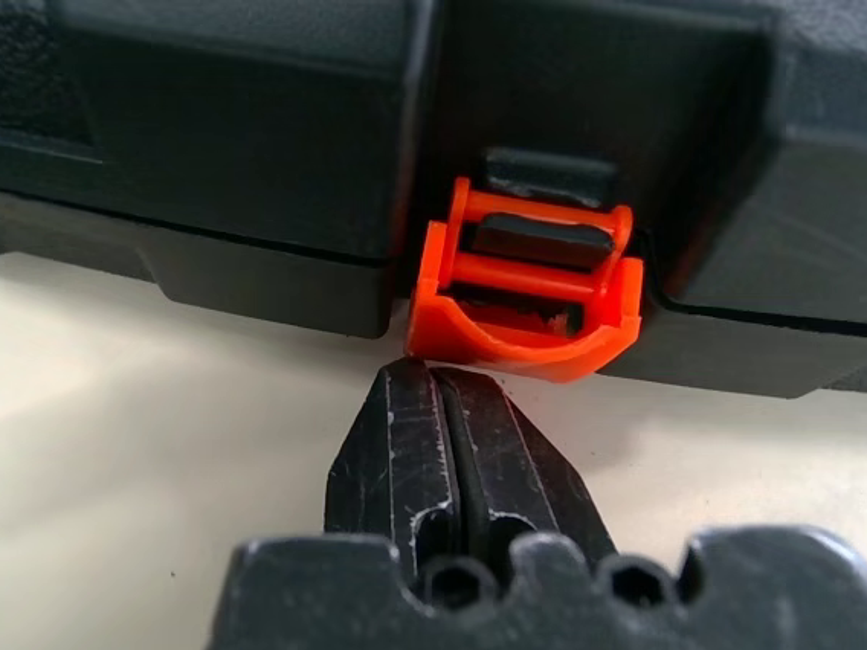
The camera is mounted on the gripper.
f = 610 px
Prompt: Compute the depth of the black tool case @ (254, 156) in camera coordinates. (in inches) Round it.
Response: 3 in.

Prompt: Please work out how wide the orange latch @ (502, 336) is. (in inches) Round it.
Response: Around 1 in across.

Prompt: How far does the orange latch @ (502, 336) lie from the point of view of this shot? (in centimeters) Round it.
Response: Around 8 cm.

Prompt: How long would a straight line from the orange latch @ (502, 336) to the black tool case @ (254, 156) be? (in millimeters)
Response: I'd say 37 mm.

